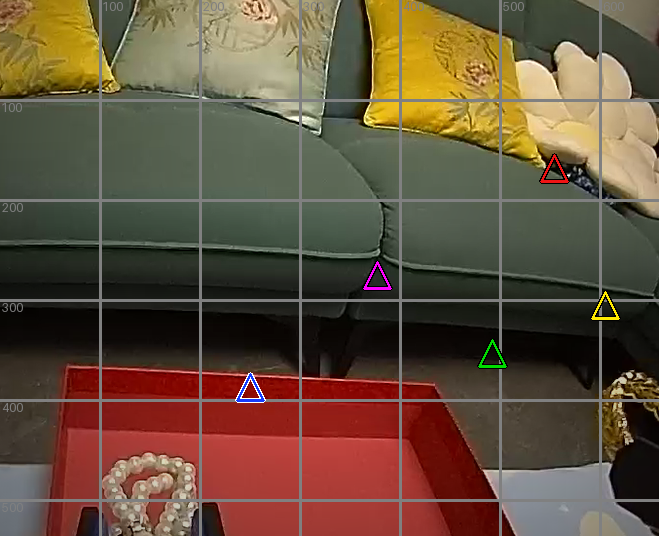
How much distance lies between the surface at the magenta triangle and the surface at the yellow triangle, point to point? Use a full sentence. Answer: The distance of the surface at the magenta triangle from the surface at the yellow triangle is about 50.8 centimetres.
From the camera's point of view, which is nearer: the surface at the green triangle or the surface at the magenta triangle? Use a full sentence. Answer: From the camera's viewpoint, the closer of the surface at the green triangle and the surface at the magenta triangle is the surface at the magenta triangle.
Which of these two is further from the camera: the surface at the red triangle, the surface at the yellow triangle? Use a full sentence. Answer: Of the surface at the red triangle and the surface at the yellow triangle, the more distant from the viewpoint is the surface at the red triangle.
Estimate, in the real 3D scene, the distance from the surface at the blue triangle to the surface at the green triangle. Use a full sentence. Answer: The vector from the surface at the blue triangle to the surface at the green triangle has a length of 109.5 centimetres.
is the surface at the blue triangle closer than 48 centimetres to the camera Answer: Yes.
